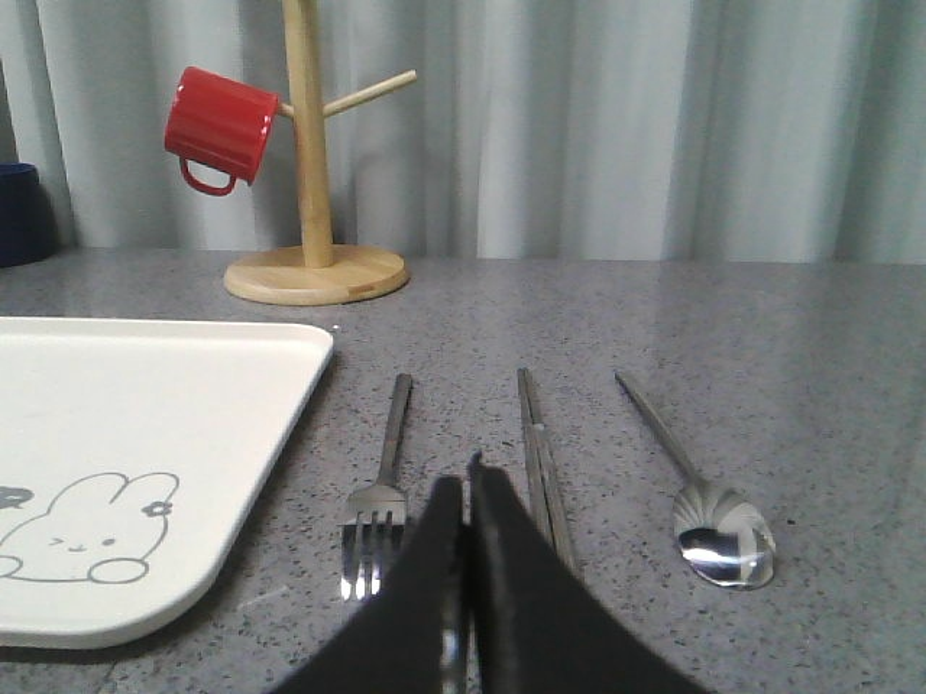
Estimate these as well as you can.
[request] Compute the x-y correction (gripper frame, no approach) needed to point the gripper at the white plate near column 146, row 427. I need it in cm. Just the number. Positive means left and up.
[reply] (15.9, -9.9)
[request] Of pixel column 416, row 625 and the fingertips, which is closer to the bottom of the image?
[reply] pixel column 416, row 625
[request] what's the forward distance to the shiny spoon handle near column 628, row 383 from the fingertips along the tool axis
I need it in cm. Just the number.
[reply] 27.5
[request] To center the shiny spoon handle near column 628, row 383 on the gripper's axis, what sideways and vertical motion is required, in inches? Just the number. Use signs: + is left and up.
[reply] (-3.6, -4.0)
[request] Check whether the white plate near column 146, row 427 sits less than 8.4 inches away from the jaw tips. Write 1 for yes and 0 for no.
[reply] 0
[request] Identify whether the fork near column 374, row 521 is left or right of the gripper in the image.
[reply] left
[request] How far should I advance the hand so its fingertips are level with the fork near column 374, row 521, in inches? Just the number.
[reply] 5.0
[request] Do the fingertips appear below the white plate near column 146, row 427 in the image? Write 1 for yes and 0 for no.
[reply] 1
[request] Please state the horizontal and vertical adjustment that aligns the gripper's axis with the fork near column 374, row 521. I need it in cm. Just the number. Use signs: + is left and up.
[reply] (3.6, -9.0)
